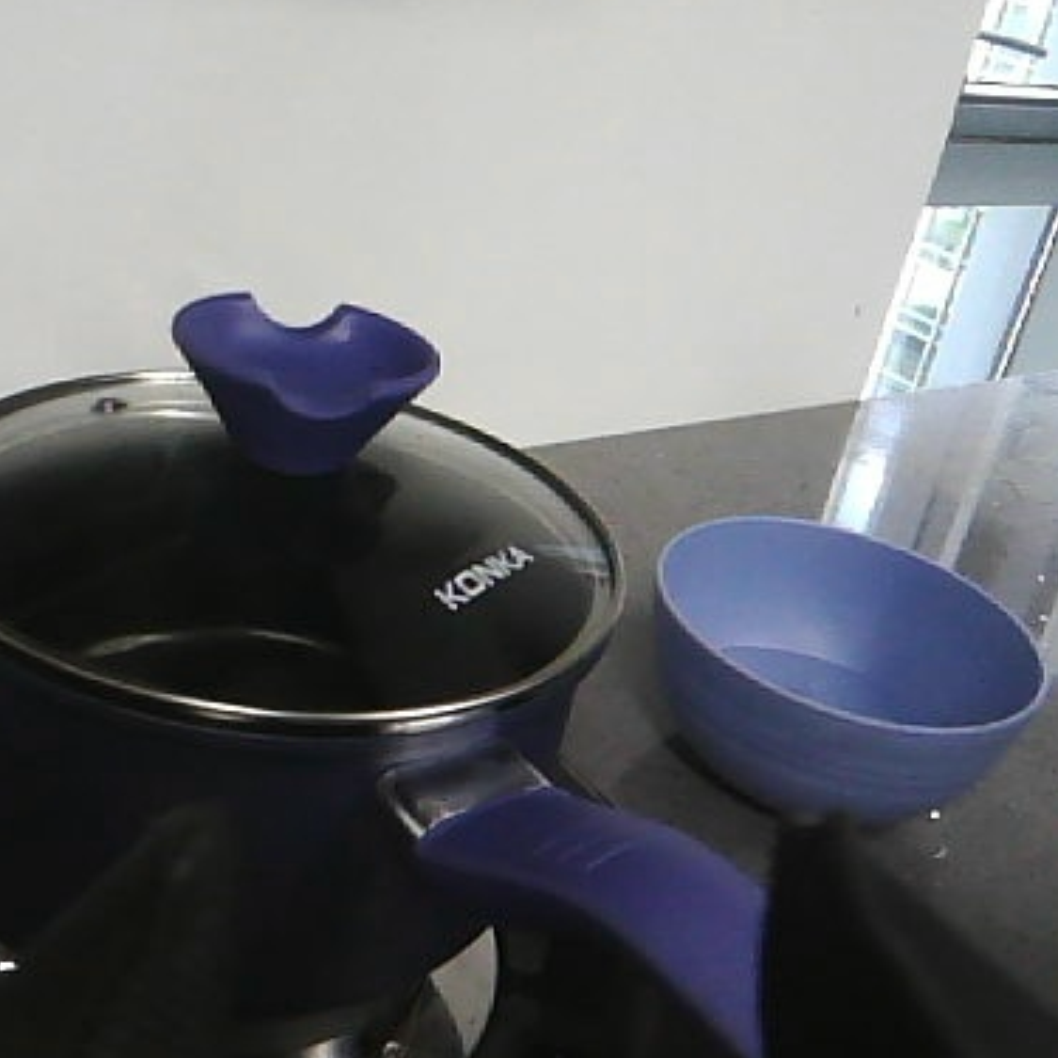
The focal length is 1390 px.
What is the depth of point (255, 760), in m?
0.267
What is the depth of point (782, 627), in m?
0.576
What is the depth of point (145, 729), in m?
0.265
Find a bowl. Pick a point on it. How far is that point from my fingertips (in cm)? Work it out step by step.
Where the fingertips would meet: at (507, 909), depth ≈ 11.6 cm
Bowl: at (839, 675), depth ≈ 57.5 cm
Ahead = object depth - fingertip depth = 57.5 - 11.6 = 45.9 cm
Right of the fingertips ≈ 13.5 cm
Down from the fingertips ≈ 3.4 cm
Distance = √(ahead² + right² + down²) = √(45.9² + 13.5² + 3.4²) = 48.0 cm
